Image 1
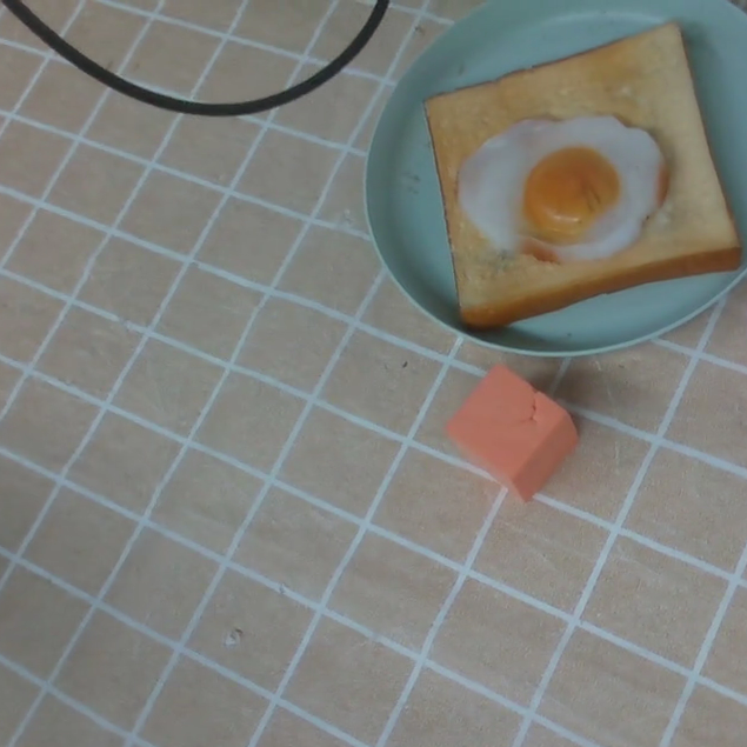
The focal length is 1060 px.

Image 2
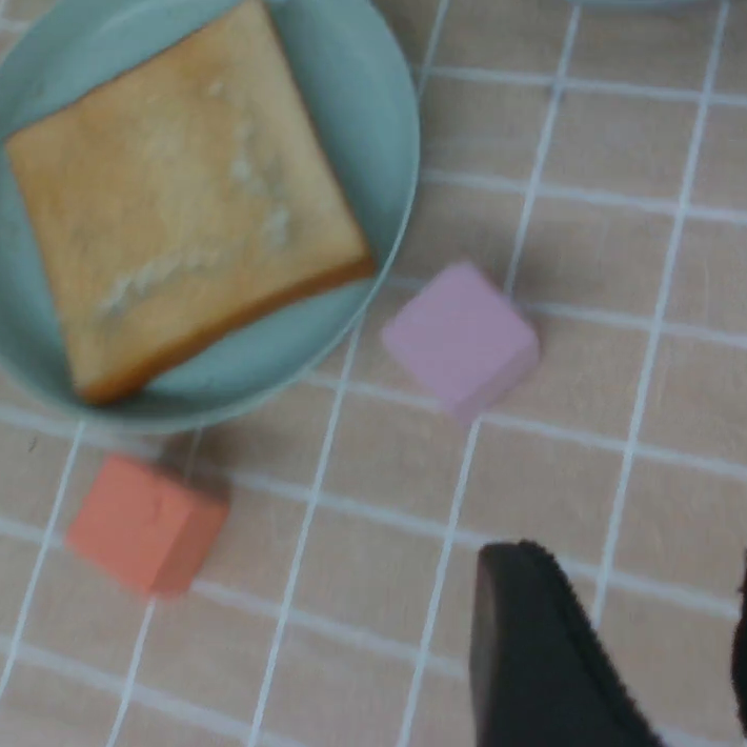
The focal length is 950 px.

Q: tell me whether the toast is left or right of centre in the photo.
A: left
